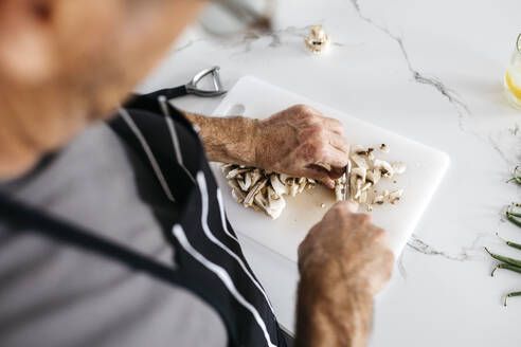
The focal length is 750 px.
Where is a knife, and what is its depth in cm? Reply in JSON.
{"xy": [347, 181], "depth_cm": 93.1}
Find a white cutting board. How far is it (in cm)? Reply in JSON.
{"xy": [312, 199], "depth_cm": 95.0}
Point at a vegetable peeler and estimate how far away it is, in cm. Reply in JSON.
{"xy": [202, 91], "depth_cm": 104.9}
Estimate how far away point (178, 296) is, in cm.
63.4
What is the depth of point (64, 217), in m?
0.60
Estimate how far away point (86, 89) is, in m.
0.52
